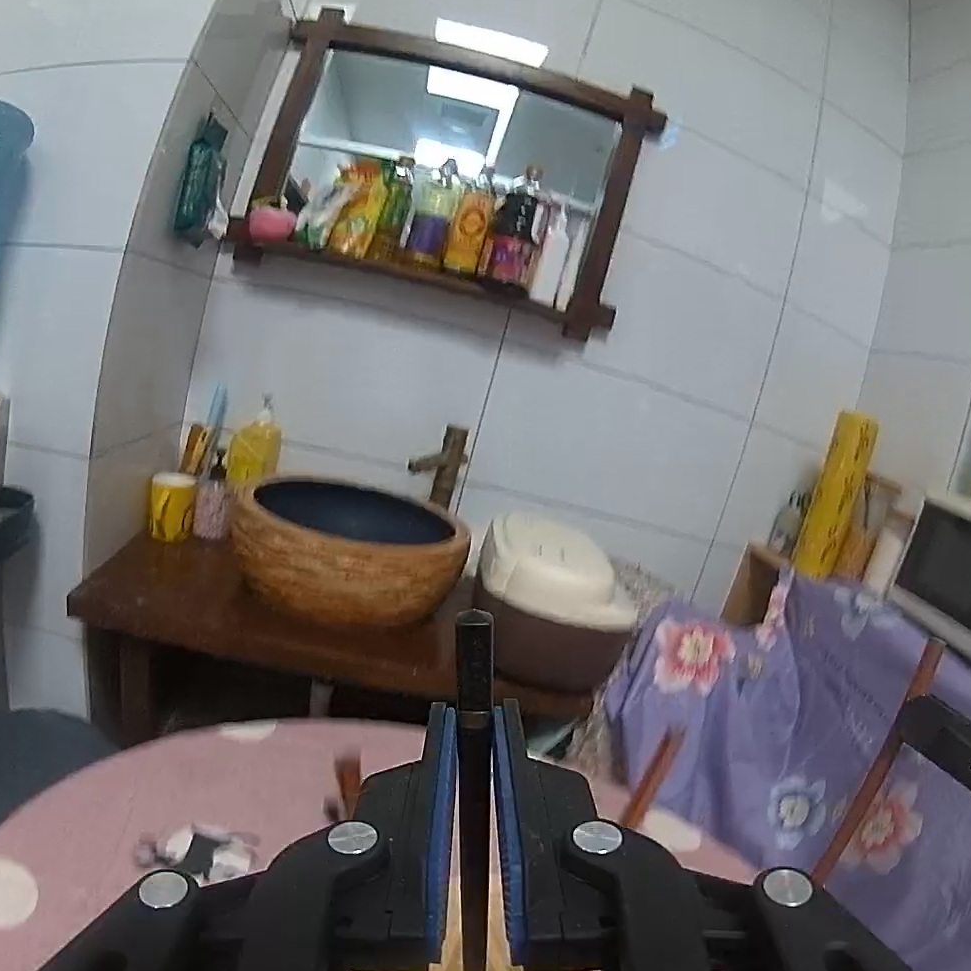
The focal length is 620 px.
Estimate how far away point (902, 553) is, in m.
0.981
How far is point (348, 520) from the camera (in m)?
1.081
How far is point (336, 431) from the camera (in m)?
1.161
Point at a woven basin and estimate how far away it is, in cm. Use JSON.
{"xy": [342, 553], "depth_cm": 79.6}
